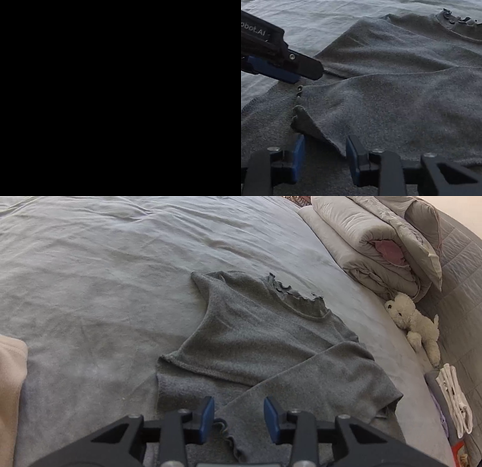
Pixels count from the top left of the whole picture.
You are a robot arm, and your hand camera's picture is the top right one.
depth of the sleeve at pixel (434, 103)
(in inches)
9 inches
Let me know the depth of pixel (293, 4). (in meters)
0.51 meters
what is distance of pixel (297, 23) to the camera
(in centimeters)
42 centimeters
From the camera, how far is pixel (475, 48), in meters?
0.29 meters
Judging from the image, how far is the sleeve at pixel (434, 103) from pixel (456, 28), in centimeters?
17 centimeters
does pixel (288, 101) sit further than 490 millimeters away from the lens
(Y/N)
N
